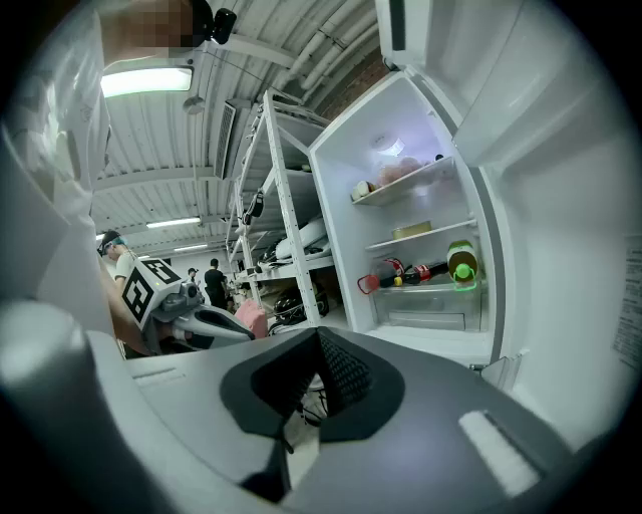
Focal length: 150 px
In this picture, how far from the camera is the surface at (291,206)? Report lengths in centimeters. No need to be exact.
55 centimeters.

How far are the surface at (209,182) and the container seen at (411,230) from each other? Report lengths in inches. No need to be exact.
Just about 129 inches.

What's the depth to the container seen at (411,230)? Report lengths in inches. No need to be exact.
I'd estimate 21 inches.

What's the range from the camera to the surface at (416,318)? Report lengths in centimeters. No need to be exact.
Roughly 44 centimeters.

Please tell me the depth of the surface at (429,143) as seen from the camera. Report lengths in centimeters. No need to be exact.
The camera is 49 centimeters from the surface at (429,143).

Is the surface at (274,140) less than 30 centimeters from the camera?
No.

